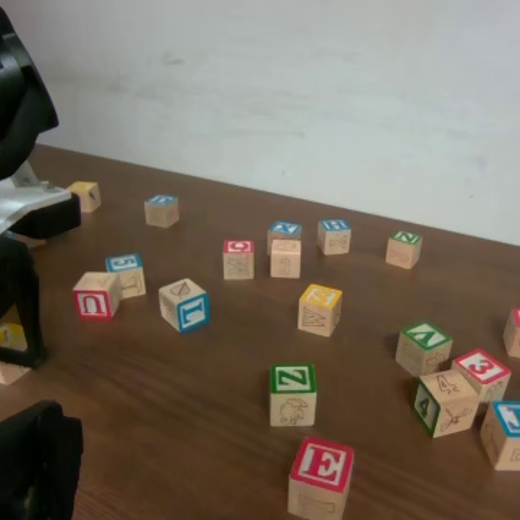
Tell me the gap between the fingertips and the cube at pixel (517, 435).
24.1cm away.
